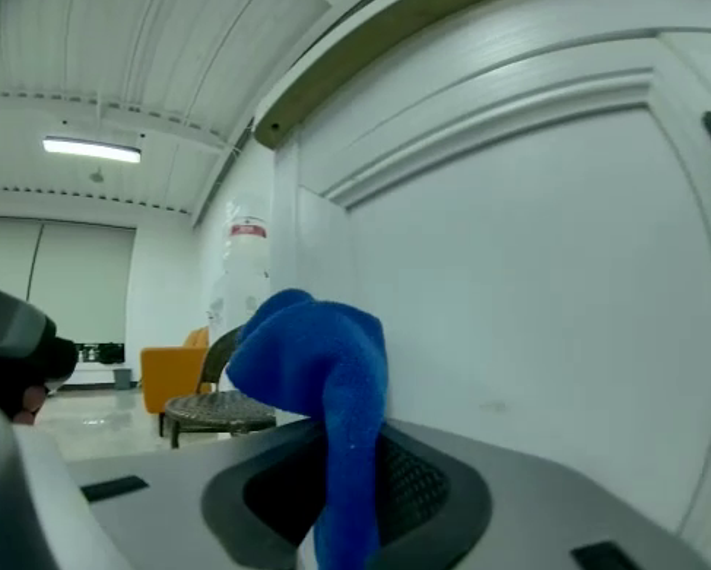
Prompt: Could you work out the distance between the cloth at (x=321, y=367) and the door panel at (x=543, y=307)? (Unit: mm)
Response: The straight-line distance between the cloth at (x=321, y=367) and the door panel at (x=543, y=307) is 99 mm.

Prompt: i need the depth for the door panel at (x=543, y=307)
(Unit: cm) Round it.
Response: The camera is separated from the door panel at (x=543, y=307) by 8 cm.

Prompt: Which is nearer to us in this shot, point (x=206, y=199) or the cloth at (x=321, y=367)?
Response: The nearer to the camera, of point (x=206, y=199) and the cloth at (x=321, y=367), is the cloth at (x=321, y=367).

